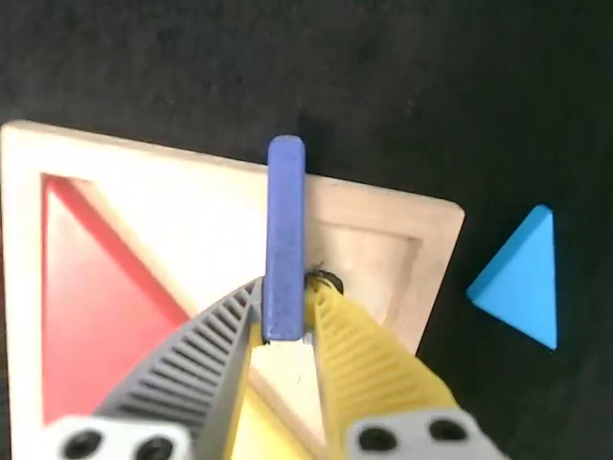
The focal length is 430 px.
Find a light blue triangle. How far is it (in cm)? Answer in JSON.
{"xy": [523, 277], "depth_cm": 12.3}
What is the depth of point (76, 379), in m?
0.13
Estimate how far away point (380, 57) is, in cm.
10.1
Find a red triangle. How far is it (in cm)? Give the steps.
Location: (85, 306)
Edge pixels: (42, 299), (175, 299)
Apparent size = 175 - 42 = 133 px
Real size ≈ 3.5 cm
Depth = focal length · real size / apparent size = 430 · 3.5 / 133 = 11.3 cm
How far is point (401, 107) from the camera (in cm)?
10.5
